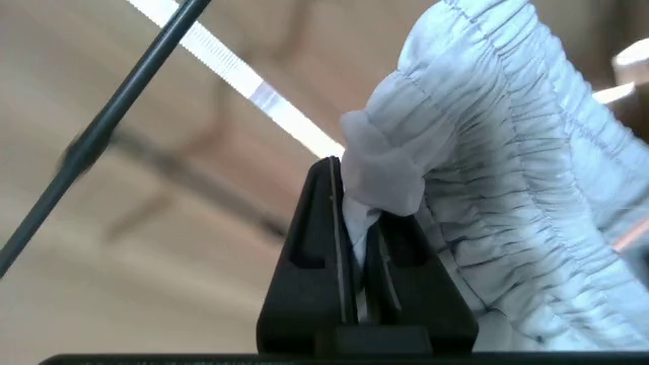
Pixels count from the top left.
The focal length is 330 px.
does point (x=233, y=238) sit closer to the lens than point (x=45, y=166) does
No
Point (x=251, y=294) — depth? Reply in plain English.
Relative to the camera, point (x=251, y=294) sits at a depth of 0.898 m.
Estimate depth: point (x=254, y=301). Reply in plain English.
The depth at point (x=254, y=301) is 0.917 m.
